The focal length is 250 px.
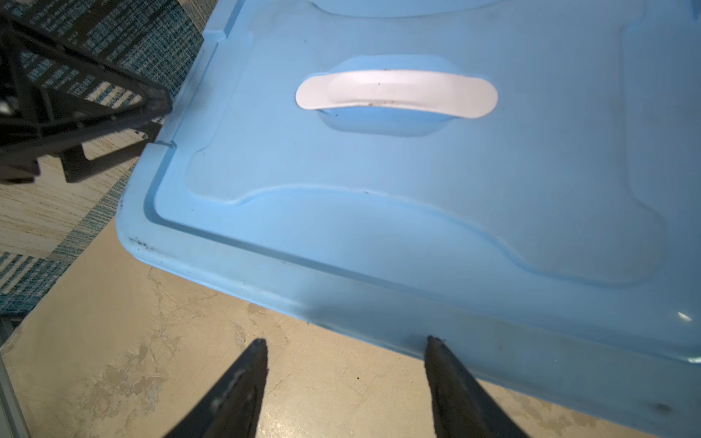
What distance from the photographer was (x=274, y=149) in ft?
0.536

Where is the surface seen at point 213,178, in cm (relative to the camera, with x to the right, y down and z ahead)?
(-9.1, -2.4, 16.8)

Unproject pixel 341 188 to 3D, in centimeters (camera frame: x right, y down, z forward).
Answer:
(-0.3, -1.5, 14.3)

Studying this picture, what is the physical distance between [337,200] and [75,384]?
0.455 m

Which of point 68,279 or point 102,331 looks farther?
point 68,279

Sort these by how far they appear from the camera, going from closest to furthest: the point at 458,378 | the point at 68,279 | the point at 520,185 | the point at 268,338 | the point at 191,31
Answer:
the point at 458,378 < the point at 520,185 < the point at 268,338 < the point at 68,279 < the point at 191,31

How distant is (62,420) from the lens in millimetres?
312

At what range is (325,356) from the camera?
0.271 metres

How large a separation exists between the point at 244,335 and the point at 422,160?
28.4cm

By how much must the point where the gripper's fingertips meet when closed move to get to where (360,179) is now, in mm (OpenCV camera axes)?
(9, -70, 47)

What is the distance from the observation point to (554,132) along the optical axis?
12.6cm

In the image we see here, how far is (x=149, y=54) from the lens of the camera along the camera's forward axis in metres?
0.419

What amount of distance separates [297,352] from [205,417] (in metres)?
0.240

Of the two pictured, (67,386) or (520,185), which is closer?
(520,185)

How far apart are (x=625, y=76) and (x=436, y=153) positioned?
10.1cm

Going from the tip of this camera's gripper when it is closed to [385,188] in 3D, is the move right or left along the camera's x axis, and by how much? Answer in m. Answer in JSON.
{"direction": "right", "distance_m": 0.022}

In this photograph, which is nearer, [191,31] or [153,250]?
[153,250]

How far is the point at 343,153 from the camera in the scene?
0.491ft

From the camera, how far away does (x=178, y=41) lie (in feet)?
1.456

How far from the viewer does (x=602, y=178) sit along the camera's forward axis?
0.115m

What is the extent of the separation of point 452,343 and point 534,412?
18.5 cm

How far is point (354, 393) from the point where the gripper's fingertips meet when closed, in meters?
0.199

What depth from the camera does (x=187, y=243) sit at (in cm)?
15.4

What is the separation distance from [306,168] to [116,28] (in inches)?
18.28

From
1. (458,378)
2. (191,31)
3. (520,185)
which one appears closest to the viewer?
(458,378)

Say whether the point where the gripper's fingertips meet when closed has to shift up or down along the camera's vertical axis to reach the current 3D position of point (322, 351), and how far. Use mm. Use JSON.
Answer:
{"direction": "down", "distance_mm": 90}

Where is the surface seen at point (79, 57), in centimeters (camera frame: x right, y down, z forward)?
(-13.6, -7.5, 12.5)
